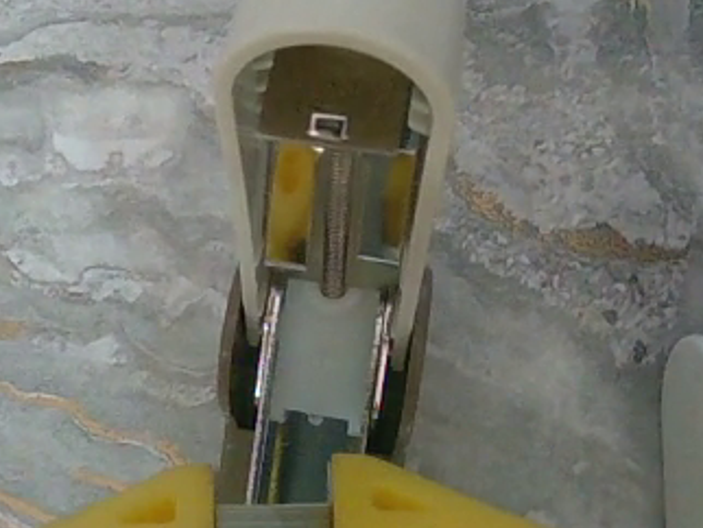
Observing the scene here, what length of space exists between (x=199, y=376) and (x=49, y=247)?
0.111 ft

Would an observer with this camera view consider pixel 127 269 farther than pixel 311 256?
Yes

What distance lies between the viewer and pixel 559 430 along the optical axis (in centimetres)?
13.8

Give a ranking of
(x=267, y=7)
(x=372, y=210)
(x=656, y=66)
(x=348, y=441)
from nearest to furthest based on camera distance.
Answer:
(x=267, y=7)
(x=372, y=210)
(x=348, y=441)
(x=656, y=66)

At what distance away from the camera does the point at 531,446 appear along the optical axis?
0.138 meters

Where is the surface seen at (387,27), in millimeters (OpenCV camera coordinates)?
(3, -20, 70)

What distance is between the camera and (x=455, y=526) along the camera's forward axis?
0.257 ft

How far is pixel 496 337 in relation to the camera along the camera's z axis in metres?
0.139

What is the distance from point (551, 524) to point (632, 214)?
49 mm

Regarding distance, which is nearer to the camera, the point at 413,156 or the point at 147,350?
the point at 413,156

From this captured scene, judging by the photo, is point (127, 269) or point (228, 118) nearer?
point (228, 118)

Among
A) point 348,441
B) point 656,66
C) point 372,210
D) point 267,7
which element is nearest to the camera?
point 267,7

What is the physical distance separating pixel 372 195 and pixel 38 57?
80mm

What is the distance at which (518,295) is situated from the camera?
0.455ft

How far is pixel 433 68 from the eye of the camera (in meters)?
0.073

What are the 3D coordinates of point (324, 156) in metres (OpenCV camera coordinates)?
(-0.003, -0.011, 0.088)

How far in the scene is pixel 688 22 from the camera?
140 millimetres

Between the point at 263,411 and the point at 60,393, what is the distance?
0.142ft

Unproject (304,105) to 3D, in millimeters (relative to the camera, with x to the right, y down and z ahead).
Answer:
(-4, -14, 76)

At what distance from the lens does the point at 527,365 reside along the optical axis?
138mm

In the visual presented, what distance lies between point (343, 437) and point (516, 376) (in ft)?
0.112

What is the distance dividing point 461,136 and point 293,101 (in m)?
0.068

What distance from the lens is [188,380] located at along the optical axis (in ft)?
0.459
